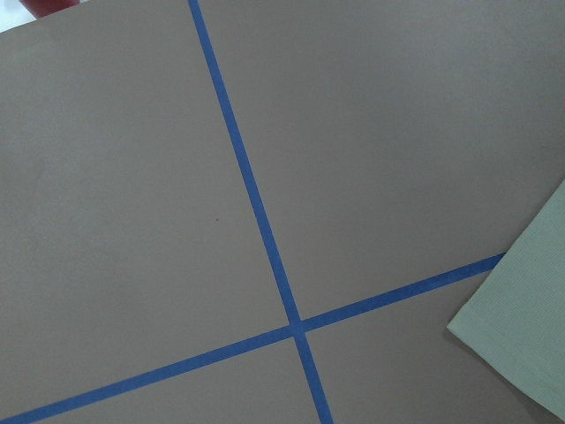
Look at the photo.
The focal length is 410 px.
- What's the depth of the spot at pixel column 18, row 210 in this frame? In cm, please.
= 40
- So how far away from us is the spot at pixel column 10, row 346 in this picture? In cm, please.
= 37
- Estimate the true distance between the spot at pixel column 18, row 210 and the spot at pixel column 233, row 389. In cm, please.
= 27
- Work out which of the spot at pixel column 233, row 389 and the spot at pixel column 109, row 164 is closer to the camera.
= spot at pixel column 233, row 389
